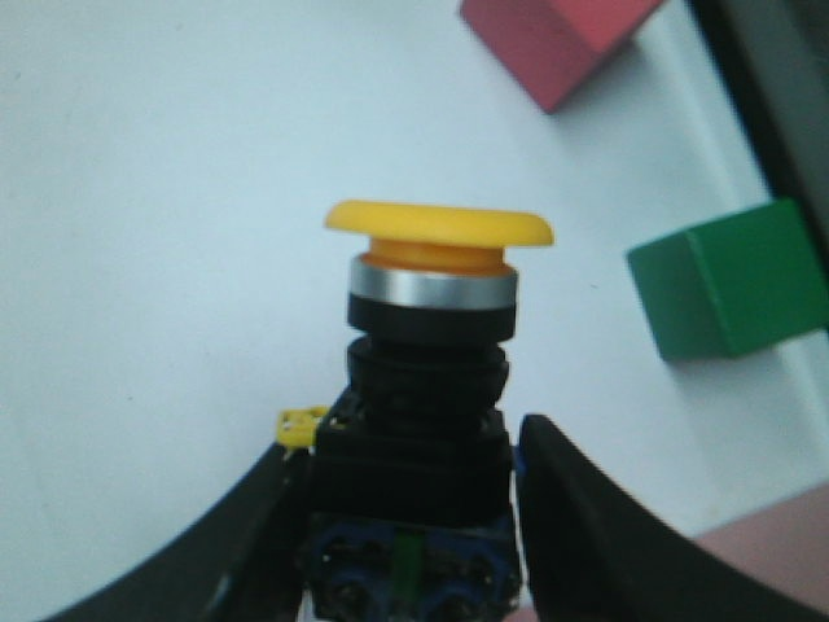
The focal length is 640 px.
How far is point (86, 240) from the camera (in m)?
0.250
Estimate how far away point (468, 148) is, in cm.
27.8
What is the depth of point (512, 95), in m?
0.284
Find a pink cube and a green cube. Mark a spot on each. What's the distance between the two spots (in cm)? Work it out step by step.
Pink cube: at (551, 42), depth ≈ 24.8 cm
Green cube: at (732, 285), depth ≈ 23.7 cm
Gap in the image plane ≈ 11.4 cm
Depth gap = 24.8 - 23.7 = 1.1 cm
Straight-line distance = sqrt(gap in the image plane^2 + depth gap^2) = sqrt(11.4^2 + 1.1^2) = 11.5 cm
